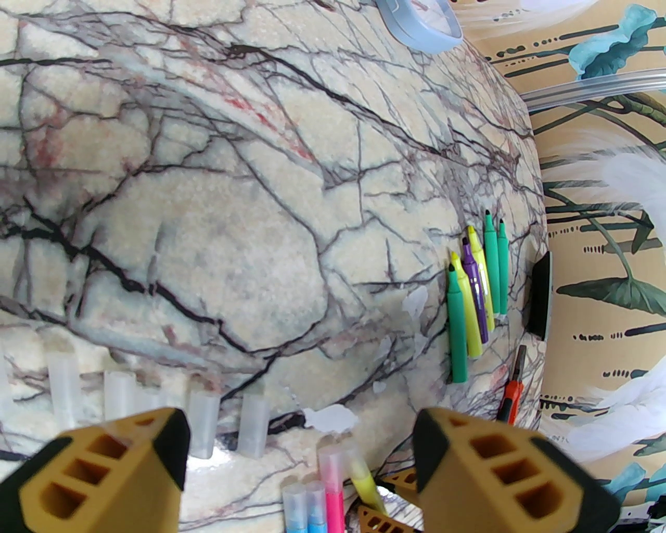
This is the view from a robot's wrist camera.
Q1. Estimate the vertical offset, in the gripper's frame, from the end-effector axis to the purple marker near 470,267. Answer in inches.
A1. 2.7 down

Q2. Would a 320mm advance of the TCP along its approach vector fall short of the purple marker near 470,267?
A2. nope

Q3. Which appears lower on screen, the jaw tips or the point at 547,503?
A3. the point at 547,503

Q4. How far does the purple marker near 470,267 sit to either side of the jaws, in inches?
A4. 7.0 to the right

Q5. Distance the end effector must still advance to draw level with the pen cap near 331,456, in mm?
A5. 61

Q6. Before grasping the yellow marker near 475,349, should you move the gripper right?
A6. yep

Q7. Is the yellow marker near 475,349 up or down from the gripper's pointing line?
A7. down

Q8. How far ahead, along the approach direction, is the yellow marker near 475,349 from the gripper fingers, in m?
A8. 0.166

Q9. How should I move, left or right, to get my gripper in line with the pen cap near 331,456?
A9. right

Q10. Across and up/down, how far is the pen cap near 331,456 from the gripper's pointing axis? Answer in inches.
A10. 1.1 to the right; 5.3 down

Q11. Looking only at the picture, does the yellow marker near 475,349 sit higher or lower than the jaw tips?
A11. higher

